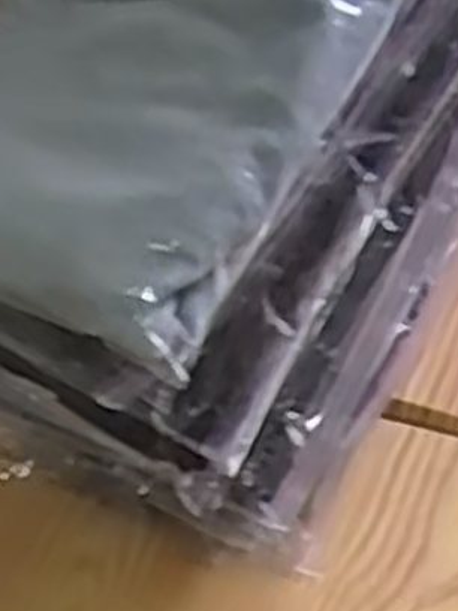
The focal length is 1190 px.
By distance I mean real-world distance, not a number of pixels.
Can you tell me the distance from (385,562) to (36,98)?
277 millimetres

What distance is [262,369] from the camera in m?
0.499

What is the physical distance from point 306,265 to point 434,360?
0.176m

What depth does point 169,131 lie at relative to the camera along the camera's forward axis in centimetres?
45.3

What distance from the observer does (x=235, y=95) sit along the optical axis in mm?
447

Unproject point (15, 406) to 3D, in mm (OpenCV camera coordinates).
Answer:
(-100, 47, 554)

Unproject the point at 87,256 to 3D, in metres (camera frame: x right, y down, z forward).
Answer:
(-0.052, -0.018, 0.436)

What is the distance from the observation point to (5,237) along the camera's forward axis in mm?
454

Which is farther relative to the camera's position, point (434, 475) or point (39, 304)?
point (434, 475)

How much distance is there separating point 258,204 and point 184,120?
0.157ft

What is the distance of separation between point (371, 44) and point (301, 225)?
78mm

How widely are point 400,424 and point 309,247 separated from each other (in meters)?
0.179

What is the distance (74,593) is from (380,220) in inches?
9.52

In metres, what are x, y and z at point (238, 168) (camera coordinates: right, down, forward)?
(0.004, -0.049, 0.433)

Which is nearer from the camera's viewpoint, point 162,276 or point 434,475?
point 162,276

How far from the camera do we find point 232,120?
441mm

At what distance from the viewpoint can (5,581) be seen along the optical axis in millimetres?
610

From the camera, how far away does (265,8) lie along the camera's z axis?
457 mm

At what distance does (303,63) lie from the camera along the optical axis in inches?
17.46

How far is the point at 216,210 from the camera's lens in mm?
428
